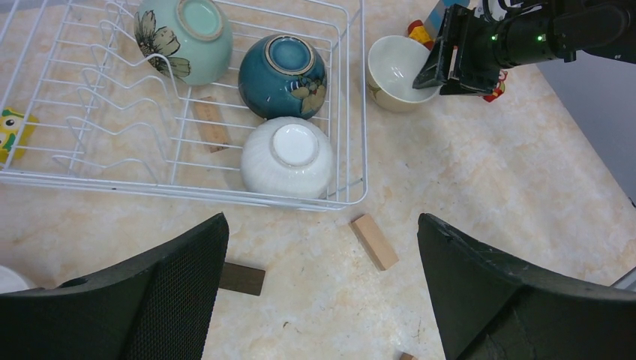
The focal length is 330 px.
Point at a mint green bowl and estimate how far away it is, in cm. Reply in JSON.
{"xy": [184, 38], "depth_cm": 36.4}
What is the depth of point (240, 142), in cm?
44.5
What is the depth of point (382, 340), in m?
0.405
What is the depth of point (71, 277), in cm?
35.2
